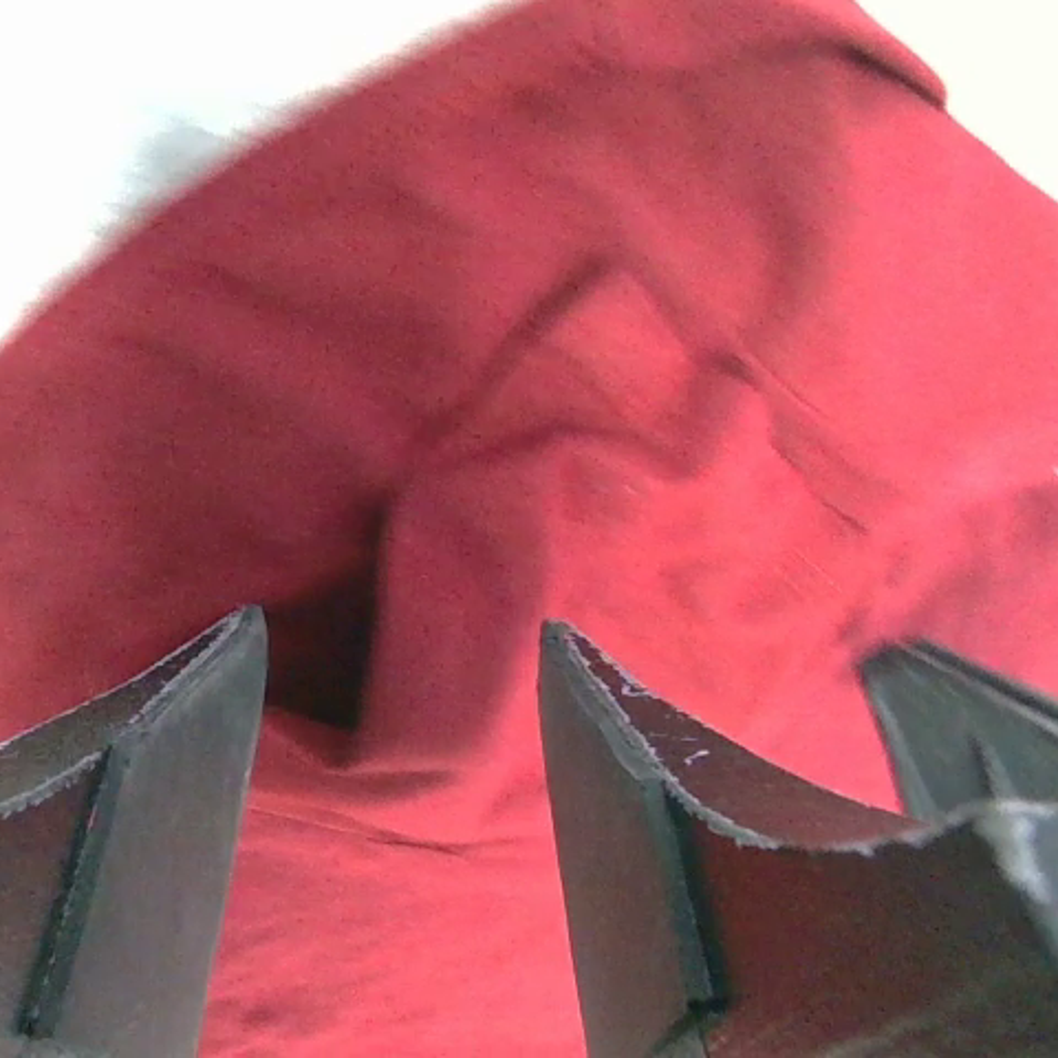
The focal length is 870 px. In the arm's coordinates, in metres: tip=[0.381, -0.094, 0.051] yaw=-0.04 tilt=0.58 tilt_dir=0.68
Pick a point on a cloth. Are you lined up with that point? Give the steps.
Cloth: at (635, 320)
Going straight down, the gripper lands at: (326, 540)
Error right in the picture ≈ 0.072 m
Error up in the picture ≈ 0.038 m
Picture right, in the arm's axes = (cos(yaw), sin(yaw)) = (cos(-0.04), sin(-0.04)) = (0.999, -0.040)
Picture up, in the arm's axes = (-sin(yaw), cos(yaw)) = (0.040, 0.999)
Move = error right · picture right + error up · picture up = 0.072 · (0.999, -0.040) + 0.038 · (0.040, 0.999) = (0.073, 0.035) m
New position = tip + move = (0.381, -0.094) + (0.073, 0.035) = (0.454, -0.059) m
Length of the move = √(0.073² + 0.035²) = 0.081 m
Lined up (within 0.02 m)? 0.081 ≥ 0.02, so no
